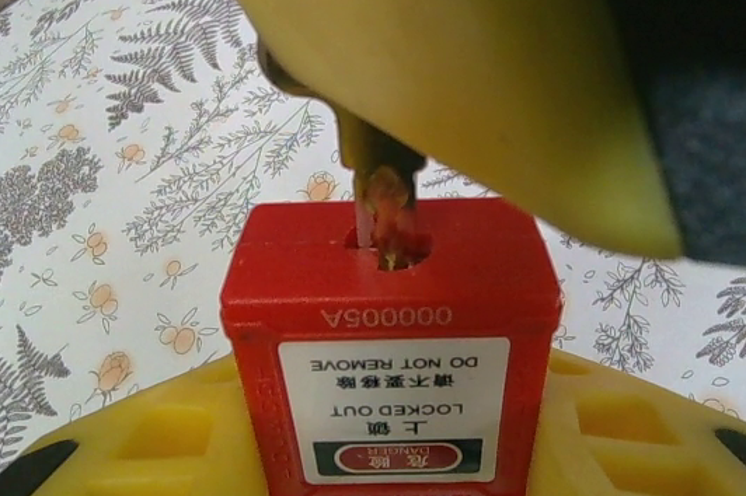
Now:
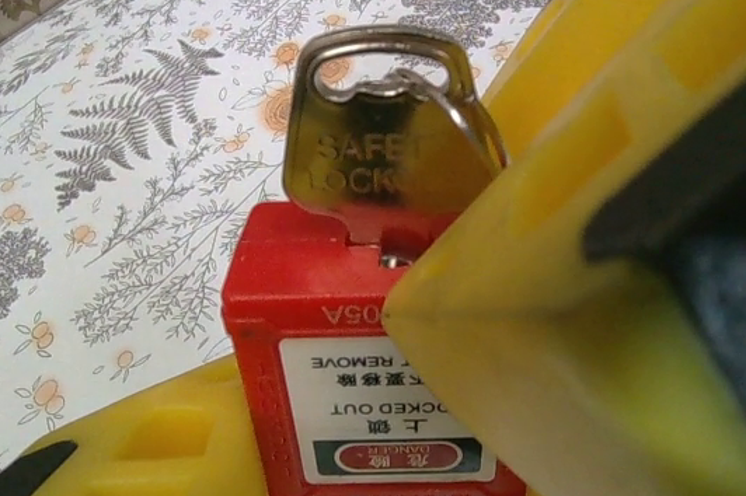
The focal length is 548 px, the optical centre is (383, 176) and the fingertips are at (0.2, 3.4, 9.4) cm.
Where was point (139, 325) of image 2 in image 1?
[186, 237]
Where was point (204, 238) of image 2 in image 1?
[248, 157]
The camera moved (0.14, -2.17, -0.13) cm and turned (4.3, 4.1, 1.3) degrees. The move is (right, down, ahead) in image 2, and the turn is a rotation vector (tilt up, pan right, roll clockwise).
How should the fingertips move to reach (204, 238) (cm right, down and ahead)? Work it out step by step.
Same point in image 1: (248, 157)
Lens distortion: small
Corrected for the turn = (248, 157) rotated by (-4.3, -4.1, -1.3) degrees = (206, 202)
Shift in y = 202 - 238 = -36 px
Pixels from centre = 202 - 176 = 26 px
Depth = (focal length × move down - pixels from centre × move ahead) / shift = (548 × (-2.17) - 26 × (-0.13)) / (-36) = (-1189.16 - (-3.38)) / (-36) = -1185.78 / (-36) = 32.9 cm
Right of the camera = (x - centre x) × depth / focal length = (204 - 383) × 32.9 / 548 = -10.7 cm
Down from the camera = (y - centre y) × depth / focal length = (238 - 176) × 32.9 / 548 = 3.7 cm
From the fingertips = (right, down, depth) - fingertips = (-10.7, 3.7, 32.9) - (0.2, 3.4, 9.4) = (-10.9, 0.3, 23.5) cm
Between the fingers? no
